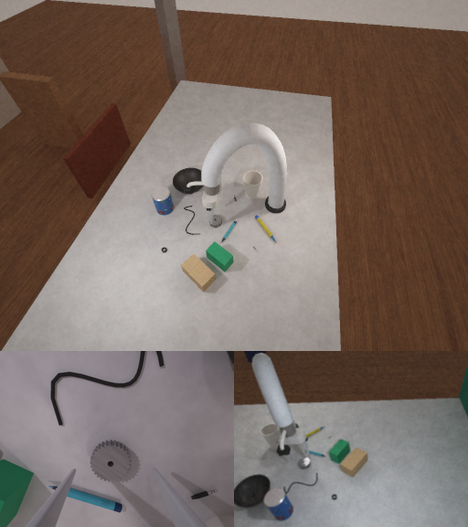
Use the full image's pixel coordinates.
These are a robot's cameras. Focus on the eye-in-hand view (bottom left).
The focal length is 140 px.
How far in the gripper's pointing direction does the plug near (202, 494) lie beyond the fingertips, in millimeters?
Around 36 millimeters to go.
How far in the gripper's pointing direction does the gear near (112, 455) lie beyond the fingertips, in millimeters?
Around 26 millimeters to go.
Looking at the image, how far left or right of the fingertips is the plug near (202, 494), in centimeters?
Looks like 13.0 centimeters right.
